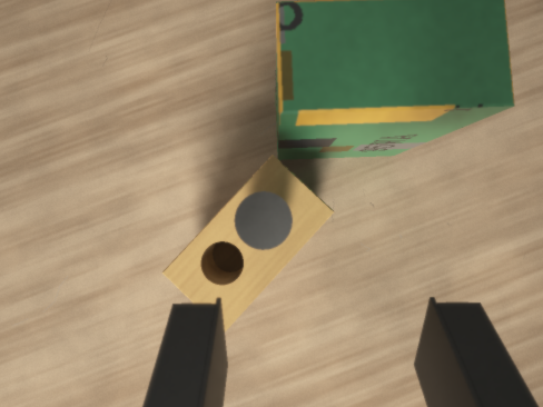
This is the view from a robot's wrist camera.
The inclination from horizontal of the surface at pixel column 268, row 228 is 0°.
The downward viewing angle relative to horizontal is 89°.
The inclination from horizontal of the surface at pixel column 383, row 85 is 0°.
